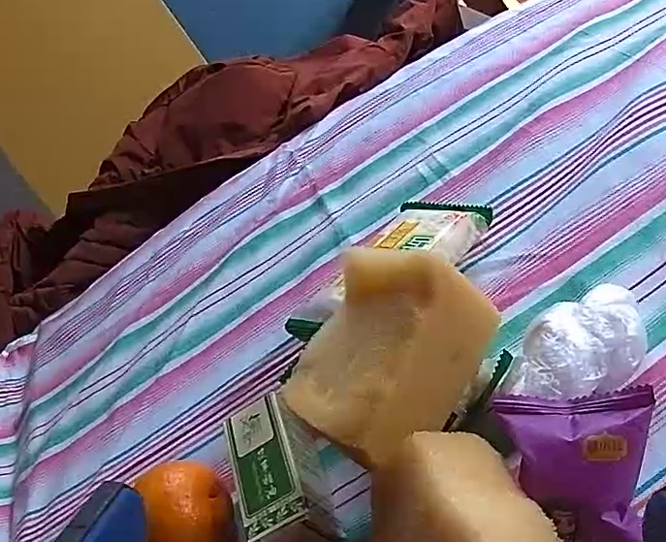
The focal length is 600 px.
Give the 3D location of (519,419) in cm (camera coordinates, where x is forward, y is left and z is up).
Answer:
(19.1, -6.3, -5.0)

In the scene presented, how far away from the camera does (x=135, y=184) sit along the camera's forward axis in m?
0.57

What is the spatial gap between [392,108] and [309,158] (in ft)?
0.24

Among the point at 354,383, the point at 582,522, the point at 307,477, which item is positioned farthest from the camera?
the point at 307,477

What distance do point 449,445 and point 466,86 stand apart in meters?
0.31

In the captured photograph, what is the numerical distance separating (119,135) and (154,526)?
840 millimetres

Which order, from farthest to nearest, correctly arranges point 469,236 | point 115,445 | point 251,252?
point 251,252
point 115,445
point 469,236

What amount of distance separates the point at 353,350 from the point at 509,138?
0.20 m

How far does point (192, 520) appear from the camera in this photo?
238mm

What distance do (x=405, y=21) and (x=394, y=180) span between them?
0.30 m

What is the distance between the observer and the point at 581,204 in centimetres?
28.4

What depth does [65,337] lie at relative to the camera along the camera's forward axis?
47.3 cm

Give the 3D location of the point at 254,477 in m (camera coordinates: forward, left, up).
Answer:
(0.242, 0.034, -0.087)

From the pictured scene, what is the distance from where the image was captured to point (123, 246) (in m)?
0.59

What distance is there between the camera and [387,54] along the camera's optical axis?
57.5 centimetres

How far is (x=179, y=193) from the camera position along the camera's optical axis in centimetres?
56.0

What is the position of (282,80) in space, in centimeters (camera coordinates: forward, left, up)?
(60.3, 5.5, 19.8)

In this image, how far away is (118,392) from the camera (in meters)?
0.38

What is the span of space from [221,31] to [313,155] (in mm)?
570

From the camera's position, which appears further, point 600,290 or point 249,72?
point 249,72

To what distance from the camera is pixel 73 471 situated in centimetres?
35.4

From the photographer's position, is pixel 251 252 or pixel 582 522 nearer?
pixel 582 522

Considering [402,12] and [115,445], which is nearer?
[115,445]
